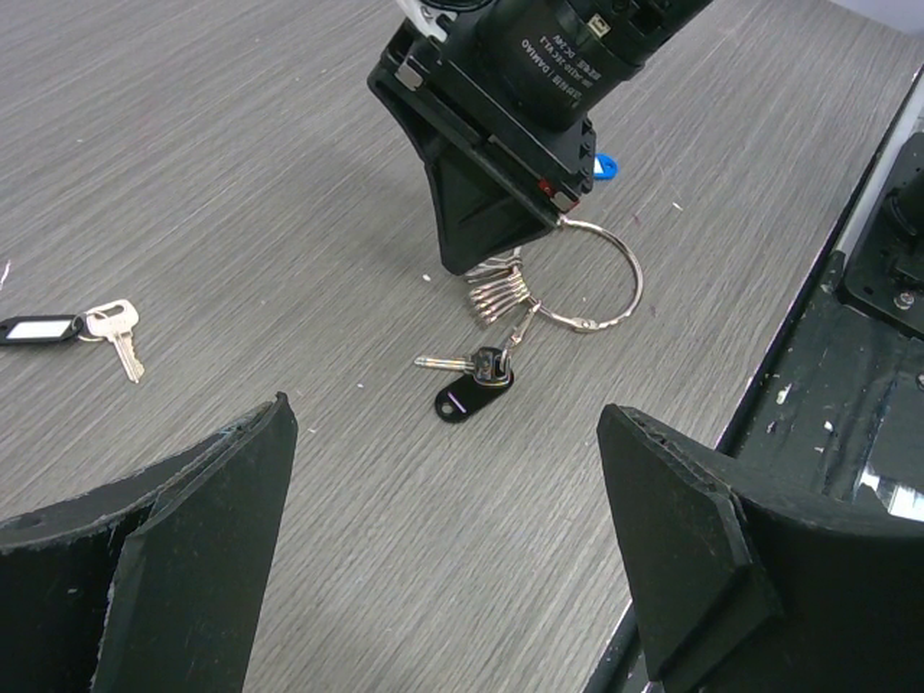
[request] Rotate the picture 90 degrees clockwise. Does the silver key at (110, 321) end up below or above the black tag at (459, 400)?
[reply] Above
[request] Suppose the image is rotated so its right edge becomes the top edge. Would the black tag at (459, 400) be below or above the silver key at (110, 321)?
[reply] Above
